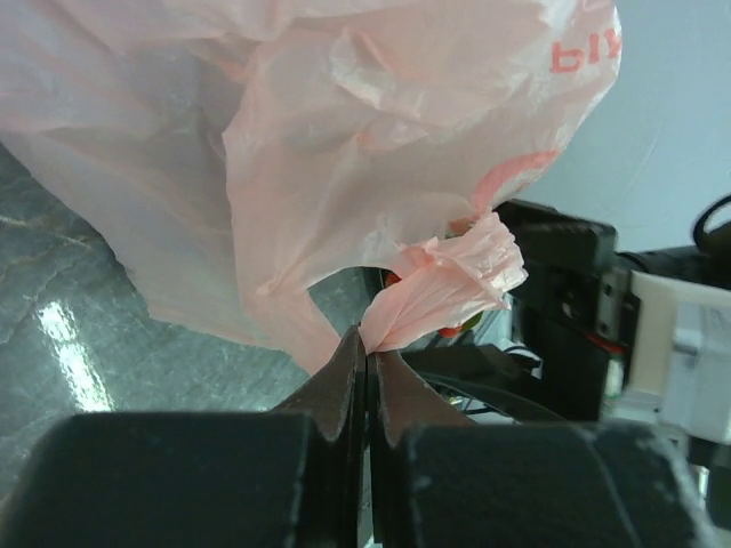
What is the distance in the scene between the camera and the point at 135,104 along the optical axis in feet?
0.886

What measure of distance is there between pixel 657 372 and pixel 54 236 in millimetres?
310

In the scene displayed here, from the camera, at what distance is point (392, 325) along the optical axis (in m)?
0.125

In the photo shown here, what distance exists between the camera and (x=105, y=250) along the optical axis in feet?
0.882

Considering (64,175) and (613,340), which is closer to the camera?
(613,340)

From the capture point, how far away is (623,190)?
0.764m

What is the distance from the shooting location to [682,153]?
70.0 cm

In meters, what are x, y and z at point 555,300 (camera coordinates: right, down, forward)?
(0.099, 0.014, 0.242)

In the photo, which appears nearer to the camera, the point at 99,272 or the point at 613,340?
the point at 613,340

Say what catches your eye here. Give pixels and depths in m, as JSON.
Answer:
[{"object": "bag", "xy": [446, 280], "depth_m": 0.129}]

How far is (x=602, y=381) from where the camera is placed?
209mm

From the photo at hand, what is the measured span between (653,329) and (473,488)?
0.196 meters

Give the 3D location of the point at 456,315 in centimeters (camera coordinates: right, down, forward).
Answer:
(2.4, 1.1, 12.8)

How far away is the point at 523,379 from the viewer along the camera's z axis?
257mm

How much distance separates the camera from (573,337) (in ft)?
0.746

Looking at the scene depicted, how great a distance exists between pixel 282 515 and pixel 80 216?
283 millimetres

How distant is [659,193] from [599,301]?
0.662 m

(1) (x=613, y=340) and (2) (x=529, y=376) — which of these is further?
(2) (x=529, y=376)
